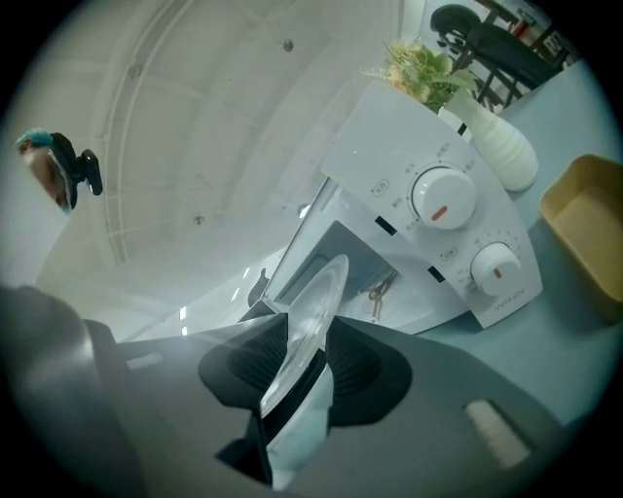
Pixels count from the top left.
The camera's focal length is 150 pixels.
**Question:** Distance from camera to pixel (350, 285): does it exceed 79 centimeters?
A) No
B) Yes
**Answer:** A

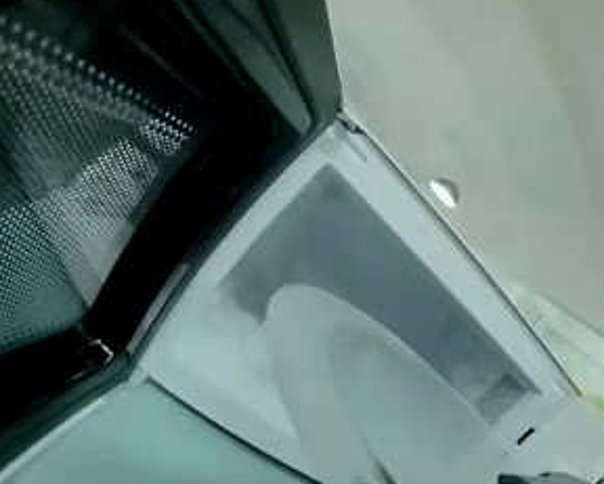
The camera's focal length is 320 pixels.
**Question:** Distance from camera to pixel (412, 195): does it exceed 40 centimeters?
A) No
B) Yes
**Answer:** A

